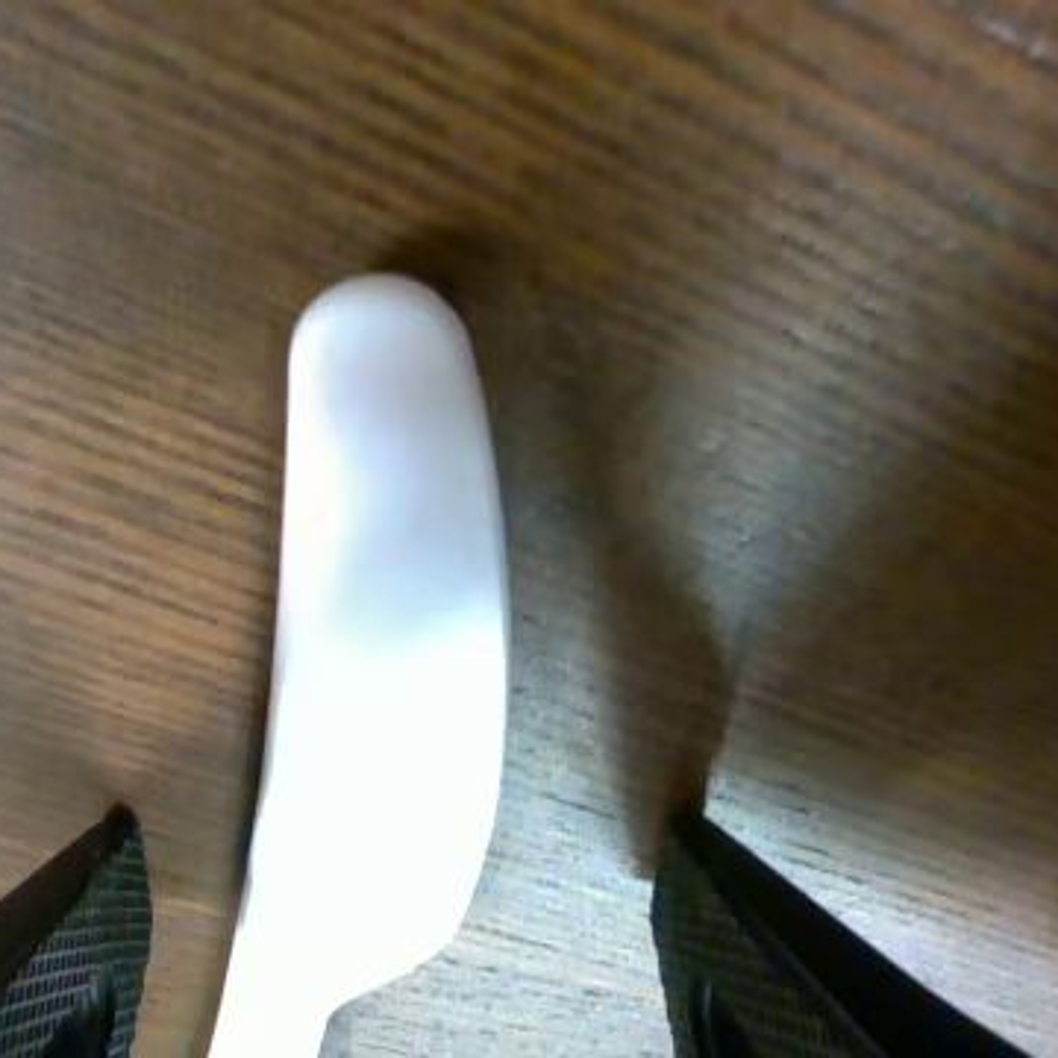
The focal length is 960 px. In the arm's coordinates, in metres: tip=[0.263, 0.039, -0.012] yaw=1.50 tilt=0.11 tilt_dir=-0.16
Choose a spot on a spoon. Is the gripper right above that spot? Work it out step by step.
Spoon: at (383, 753)
Where the gripper would land: (400, 868)
Offset right in the image ≈ -0.001 m
Offset up in the image ≈ 0.021 m
Image right, in the arm's axes = (cos(yaw), sin(yaw)) = (cos(1.50), sin(1.50)) = (0.071, 0.997)
Image up, in the arm's axes = (-sin(yaw), cos(yaw)) = (-0.997, 0.071)
Move = offset right × image right + offset up × image up = -0.001 × (0.071, 0.997) + 0.021 × (-0.997, 0.071) = (-0.021, 0.000) m
New position = tip + move = (0.263, 0.039) + (-0.021, 0.000) = (0.242, 0.039) m
Distance to move = √((-0.021)² + 0.000²) = 0.021 m
Lined up (within 0.02 m)? 0.021 ≥ 0.02, so no
